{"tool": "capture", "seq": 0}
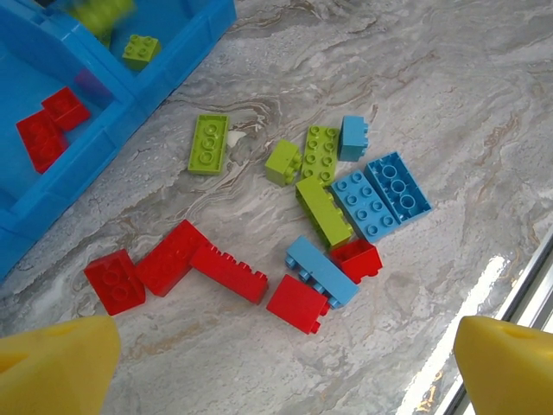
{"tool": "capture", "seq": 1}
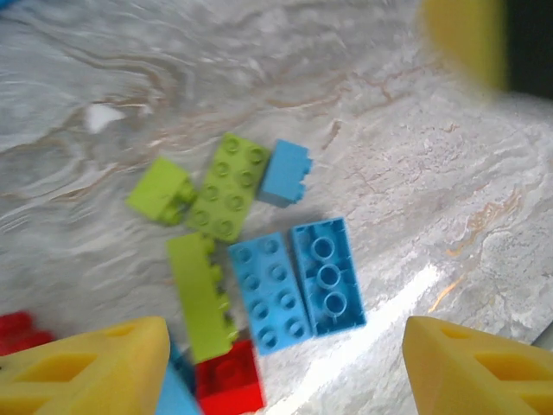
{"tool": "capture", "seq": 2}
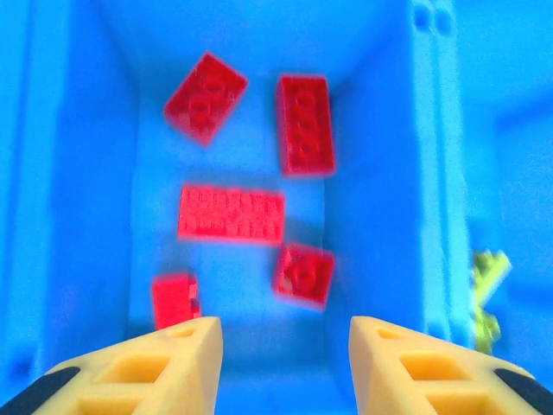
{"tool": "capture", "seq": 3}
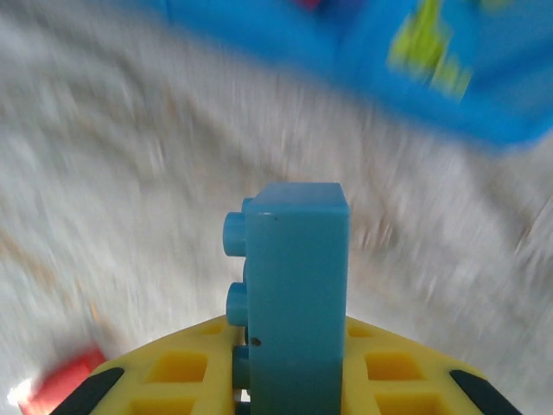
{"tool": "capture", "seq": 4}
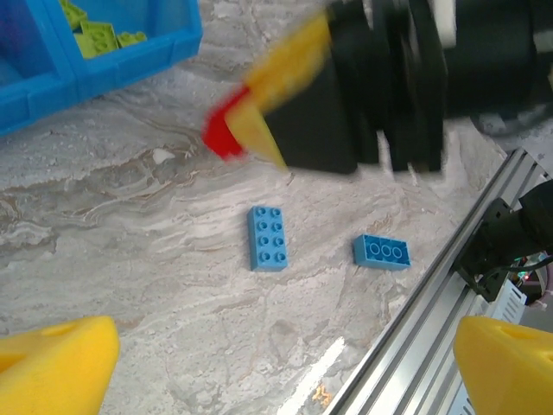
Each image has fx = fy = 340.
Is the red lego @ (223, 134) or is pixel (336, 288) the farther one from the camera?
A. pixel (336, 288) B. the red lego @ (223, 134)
A. pixel (336, 288)
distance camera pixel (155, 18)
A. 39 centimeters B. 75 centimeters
A. 39 centimeters
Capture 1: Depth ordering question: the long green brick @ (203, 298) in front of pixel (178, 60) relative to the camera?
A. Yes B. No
A. Yes
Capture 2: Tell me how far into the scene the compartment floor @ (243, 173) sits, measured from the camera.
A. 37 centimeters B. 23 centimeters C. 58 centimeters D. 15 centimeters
B. 23 centimeters
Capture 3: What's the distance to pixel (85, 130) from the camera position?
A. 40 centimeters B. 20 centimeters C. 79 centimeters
B. 20 centimeters
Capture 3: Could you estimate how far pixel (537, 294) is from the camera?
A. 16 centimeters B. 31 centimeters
B. 31 centimeters
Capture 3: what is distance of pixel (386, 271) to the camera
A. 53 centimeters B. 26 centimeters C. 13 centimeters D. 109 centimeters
B. 26 centimeters
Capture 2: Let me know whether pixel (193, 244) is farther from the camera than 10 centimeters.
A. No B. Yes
B. Yes
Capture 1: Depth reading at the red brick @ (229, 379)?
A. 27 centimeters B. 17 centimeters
B. 17 centimeters
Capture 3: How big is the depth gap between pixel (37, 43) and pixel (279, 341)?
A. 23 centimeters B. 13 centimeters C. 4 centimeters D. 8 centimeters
B. 13 centimeters
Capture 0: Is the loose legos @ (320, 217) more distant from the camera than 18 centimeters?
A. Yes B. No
A. Yes
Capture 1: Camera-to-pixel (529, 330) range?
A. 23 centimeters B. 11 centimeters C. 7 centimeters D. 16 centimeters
A. 23 centimeters
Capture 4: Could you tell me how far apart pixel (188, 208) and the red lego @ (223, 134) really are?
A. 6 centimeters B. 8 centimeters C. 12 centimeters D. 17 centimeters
D. 17 centimeters
